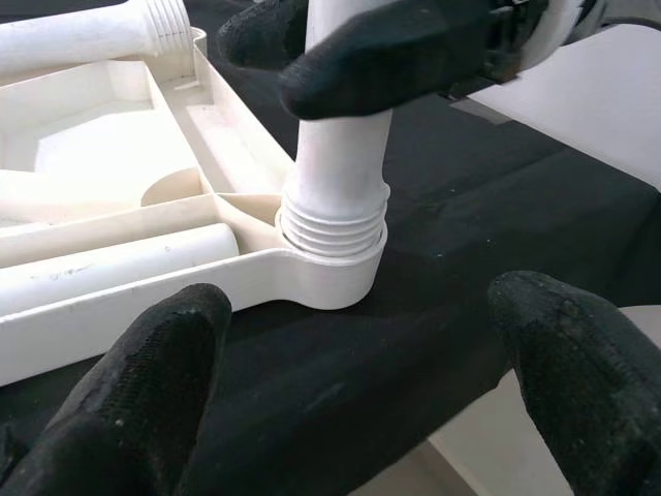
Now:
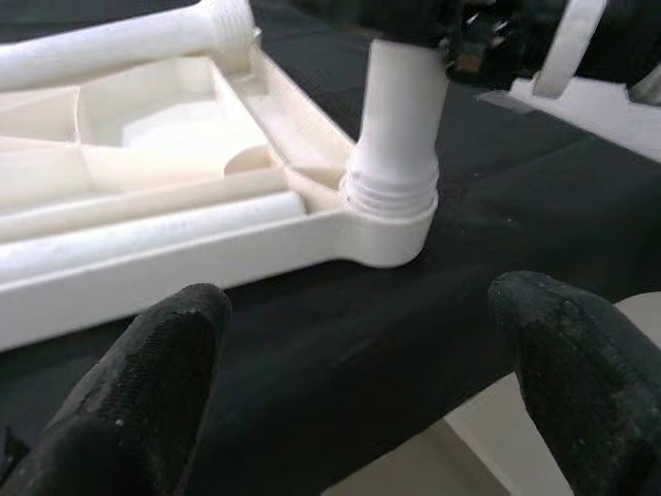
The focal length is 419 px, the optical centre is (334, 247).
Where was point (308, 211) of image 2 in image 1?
[240, 249]
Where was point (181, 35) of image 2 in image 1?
[110, 36]
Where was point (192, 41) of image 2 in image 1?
[124, 43]
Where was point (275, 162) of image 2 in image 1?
[206, 188]
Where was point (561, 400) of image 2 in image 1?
on the gripper
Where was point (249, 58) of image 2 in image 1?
[193, 62]
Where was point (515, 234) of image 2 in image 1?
[480, 263]
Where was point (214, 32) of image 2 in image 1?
[149, 33]
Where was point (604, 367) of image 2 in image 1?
on the gripper
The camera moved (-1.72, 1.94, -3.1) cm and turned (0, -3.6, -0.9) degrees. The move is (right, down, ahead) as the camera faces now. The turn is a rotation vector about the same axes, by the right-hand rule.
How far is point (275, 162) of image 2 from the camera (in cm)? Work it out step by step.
Same point in image 1: (206, 188)
Lens distortion: small
Without the rotation = (206, 188) rotated by (0, 3.6, 0.9) degrees = (235, 187)
Parallax in x = 235 - 275 = -40 px
Pixels from centre = 235 - 334 = -99 px
Depth = (focal length · move right - pixels from centre · move ahead) / parallax = (419 · (-1.72) - (-99) · (-3.1)) / (-40) = (-720.68 - 306.9) / (-40) = -1027.58 / (-40) = 25.7 cm
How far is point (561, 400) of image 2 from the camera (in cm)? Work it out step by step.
Same point in image 1: it moves with the camera, so can't triangulate
Depth by eye ≈ 7.3 cm
